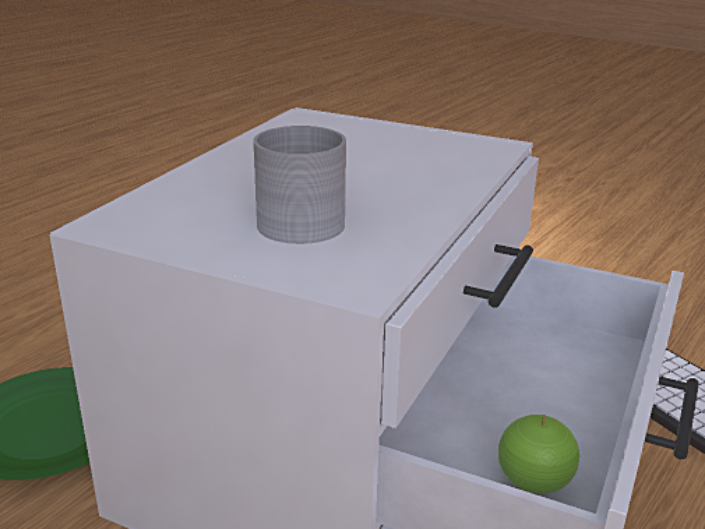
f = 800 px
d(point column 668, row 314, point column 17, row 300) (centimeters):
92.0
camera range gap the plate at column 23, row 427 over the mug at column 300, row 183 (centimeters):
29.3
the plate at column 23, row 427 / the mug at column 300, row 183 distance (centimeters):
52.3
measured depth of point column 231, row 466 (centimeters):
69.4
